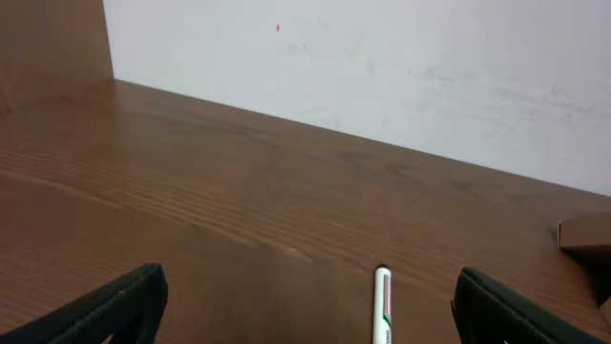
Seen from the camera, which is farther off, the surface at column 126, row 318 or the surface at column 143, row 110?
the surface at column 143, row 110
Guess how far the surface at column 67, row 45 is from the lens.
0.548 meters
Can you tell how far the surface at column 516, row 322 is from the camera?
0.067 meters
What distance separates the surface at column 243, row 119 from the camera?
0.595 meters
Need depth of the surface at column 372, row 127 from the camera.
0.604 meters
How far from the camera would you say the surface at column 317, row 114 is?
0.615 meters
